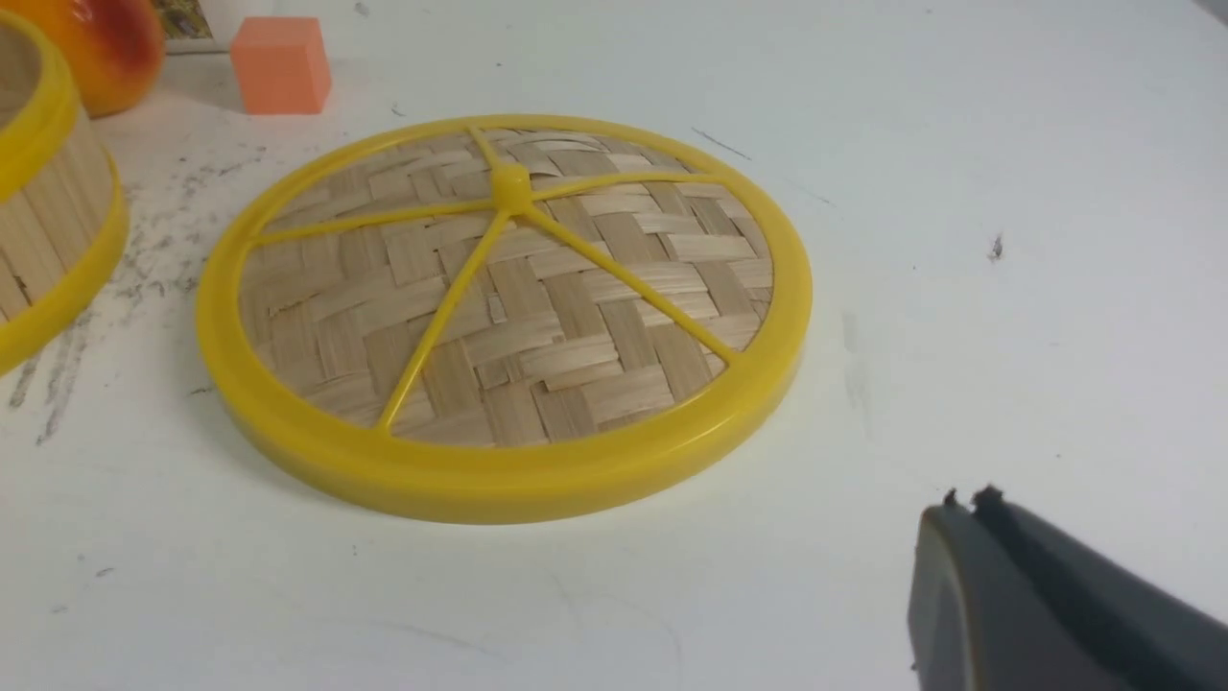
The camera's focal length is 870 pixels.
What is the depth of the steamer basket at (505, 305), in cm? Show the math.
Actual size ≈ 20.9 cm
Edge pixels: (198, 328), (808, 310)
Size in pixels = √((808 − 198)² + (328 − 310)²) = 610 px
Distance from the camera = focal length × actual size / size in pixels = 870 × 20.9 / 610 = 29.8 cm
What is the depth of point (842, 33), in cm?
51.7
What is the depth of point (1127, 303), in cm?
33.7
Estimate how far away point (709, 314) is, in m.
0.293
